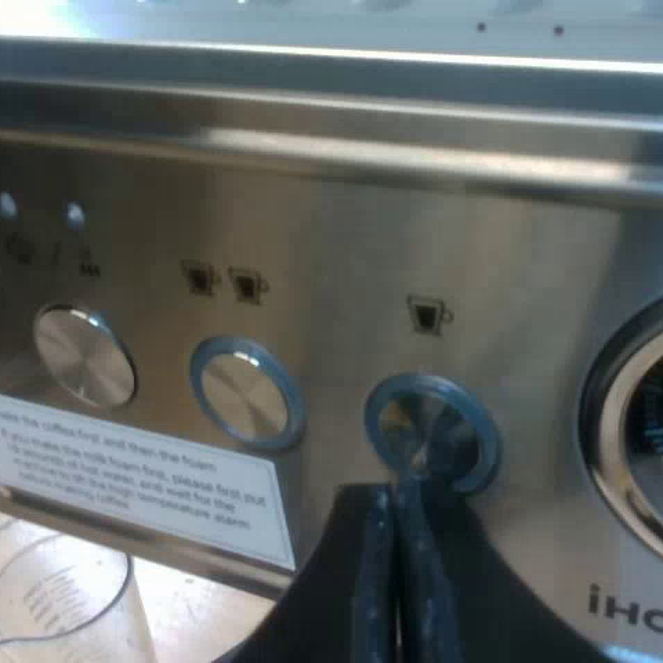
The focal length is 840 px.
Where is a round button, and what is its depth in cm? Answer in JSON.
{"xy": [80, 351], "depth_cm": 13.9}
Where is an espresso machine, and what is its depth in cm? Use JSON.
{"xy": [452, 276], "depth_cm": 10.4}
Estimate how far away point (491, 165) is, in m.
0.094
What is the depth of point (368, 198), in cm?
10.3
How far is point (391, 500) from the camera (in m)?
0.111
